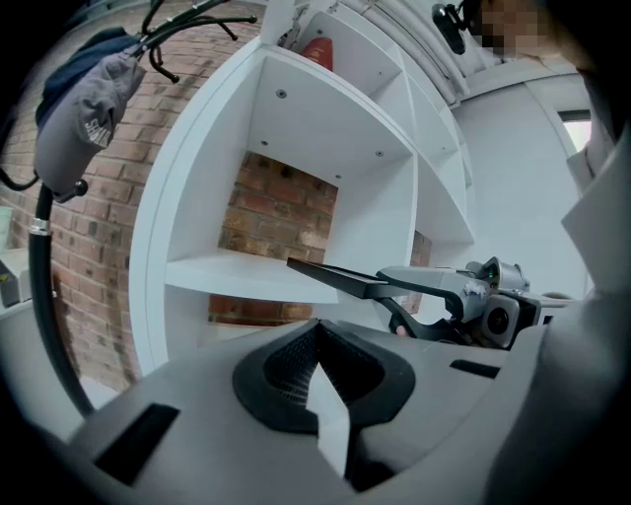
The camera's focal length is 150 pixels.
Let me know the depth of the point at column 280, row 195.
Around 43.0 cm
How distant is the point at column 439, row 319 from the point at column 347, row 173?
Around 89.3 cm
I'm wondering how far the point at column 340, row 254 is from the point at column 252, row 318.
Around 33.0 cm
i need the depth for the point at column 347, row 173
Around 33.4 cm
the depth at the point at column 196, row 179?
Around 10.2 cm
Quick one: how much further out is the point at column 252, row 318 than the point at column 340, row 254?
Around 6.5 cm
